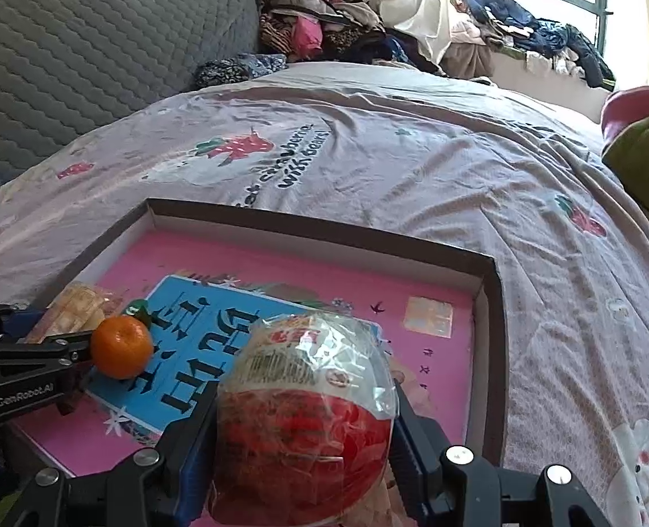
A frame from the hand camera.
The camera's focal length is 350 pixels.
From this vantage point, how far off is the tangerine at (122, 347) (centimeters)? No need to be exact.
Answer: 17
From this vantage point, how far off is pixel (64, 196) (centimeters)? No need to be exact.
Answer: 38
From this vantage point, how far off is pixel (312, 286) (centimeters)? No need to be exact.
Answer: 25
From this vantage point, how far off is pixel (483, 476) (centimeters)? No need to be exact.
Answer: 6
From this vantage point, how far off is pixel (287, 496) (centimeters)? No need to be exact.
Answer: 7
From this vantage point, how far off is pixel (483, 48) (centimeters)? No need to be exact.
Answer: 192
